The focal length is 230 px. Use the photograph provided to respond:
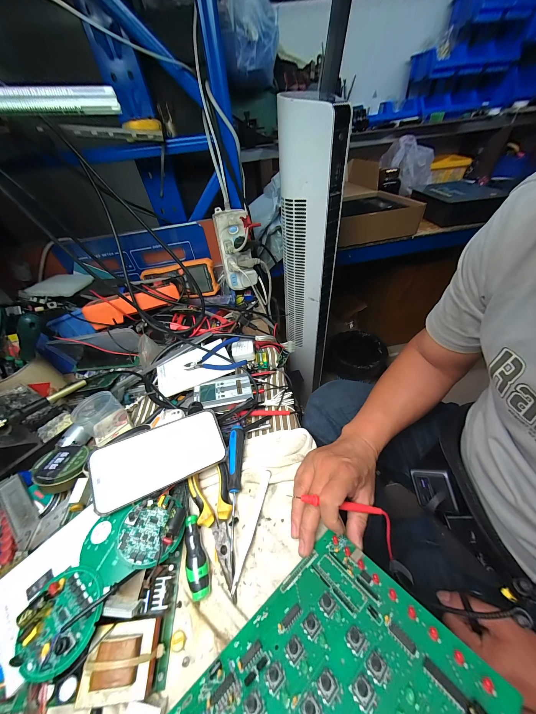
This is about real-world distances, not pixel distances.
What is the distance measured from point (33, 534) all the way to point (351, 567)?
38.7cm

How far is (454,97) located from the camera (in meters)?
0.997

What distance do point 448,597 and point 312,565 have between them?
0.226m

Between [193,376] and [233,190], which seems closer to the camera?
[193,376]

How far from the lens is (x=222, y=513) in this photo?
293 mm

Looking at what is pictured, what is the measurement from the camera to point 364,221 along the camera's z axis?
2.250 feet

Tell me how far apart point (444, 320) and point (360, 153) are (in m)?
0.951

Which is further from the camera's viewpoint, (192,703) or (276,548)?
(276,548)

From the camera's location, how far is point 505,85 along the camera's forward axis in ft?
3.176

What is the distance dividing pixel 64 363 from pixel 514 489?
753mm

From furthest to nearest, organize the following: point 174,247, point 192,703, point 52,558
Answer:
1. point 174,247
2. point 52,558
3. point 192,703

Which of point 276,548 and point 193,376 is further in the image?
point 193,376

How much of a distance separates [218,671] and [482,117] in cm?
180.7

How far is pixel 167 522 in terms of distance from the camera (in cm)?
26.8

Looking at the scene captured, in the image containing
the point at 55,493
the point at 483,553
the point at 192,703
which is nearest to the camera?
the point at 192,703

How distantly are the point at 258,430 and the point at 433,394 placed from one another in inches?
11.43

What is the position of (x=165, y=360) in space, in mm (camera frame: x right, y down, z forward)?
(-209, 7, 472)

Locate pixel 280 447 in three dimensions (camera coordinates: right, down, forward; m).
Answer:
(0.019, 0.139, 0.356)

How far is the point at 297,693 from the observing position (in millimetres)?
178

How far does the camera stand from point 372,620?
20.4cm

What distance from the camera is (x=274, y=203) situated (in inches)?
25.80

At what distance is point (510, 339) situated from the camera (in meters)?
0.232

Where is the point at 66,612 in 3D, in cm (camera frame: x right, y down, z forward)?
(-19.4, 24.6, 22.4)
